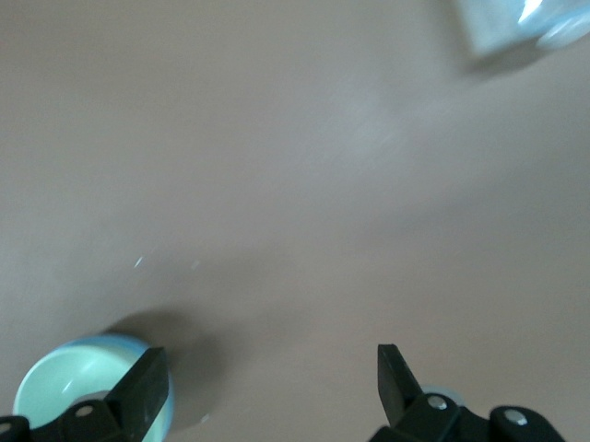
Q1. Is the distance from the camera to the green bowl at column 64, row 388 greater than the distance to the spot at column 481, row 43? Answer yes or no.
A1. no

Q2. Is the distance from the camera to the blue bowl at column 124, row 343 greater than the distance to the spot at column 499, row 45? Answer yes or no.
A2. no

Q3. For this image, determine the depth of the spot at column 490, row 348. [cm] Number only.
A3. 40.8

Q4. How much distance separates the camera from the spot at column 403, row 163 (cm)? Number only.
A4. 38.7

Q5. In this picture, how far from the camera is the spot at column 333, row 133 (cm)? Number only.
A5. 37.8

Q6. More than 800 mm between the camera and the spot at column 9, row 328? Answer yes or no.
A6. no

